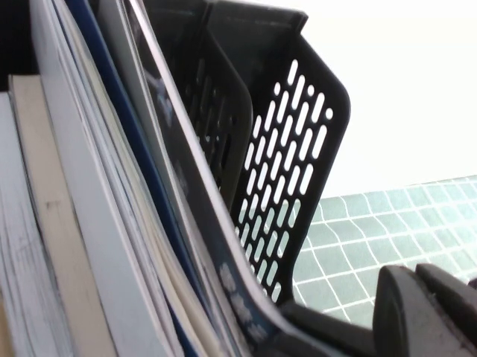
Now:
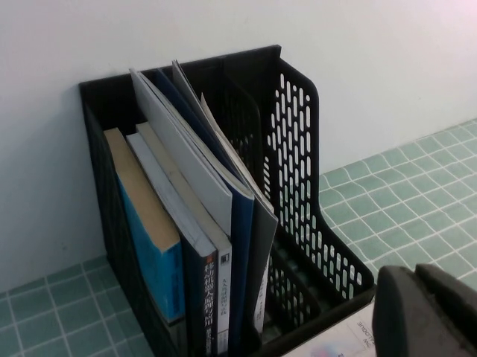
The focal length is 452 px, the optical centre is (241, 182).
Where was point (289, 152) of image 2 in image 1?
[268, 182]
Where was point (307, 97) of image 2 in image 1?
[328, 111]
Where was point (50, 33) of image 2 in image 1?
out of view
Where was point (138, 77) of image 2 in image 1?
out of view
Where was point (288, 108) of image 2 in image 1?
[289, 117]
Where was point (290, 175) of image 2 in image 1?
[259, 213]
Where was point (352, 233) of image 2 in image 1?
[312, 298]
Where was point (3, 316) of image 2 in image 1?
out of view
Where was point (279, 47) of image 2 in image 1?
[305, 16]
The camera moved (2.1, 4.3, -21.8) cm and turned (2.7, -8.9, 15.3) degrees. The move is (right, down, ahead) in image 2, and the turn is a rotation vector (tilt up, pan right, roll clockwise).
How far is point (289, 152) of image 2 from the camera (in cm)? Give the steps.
Same point in image 1: (268, 182)
Lens distortion: small
Without the rotation = (268, 182) rotated by (-2.7, 8.9, -15.3) degrees = (341, 187)
Parallax in x = 341 − 289 = 52 px
Pixels from centre = 341 − 241 = 100 px
Depth = (focal length × move right − pixels from centre × move ahead) ÷ parallax = (452 × 2.1 − 100 × (-21.8)) ÷ 52 = (949.2 − (-2180)) ÷ 52 = 3129.2 ÷ 52 = 60.2 cm
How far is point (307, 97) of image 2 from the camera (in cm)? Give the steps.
Same point in image 1: (328, 111)
Lens distortion: small
Without the rotation = (328, 111) rotated by (-2.7, 8.9, -15.3) degrees = (382, 100)
Parallax in x = 382 − 307 = 75 px
Pixels from centre = 382 − 241 = 141 px
Depth = (focal length × move right − pixels from centre × move ahead) ÷ parallax = (452 × 2.1 − 141 × (-21.8)) ÷ 75 = (949.2 − (-3073.8)) ÷ 75 = 4023 ÷ 75 = 53.6 cm
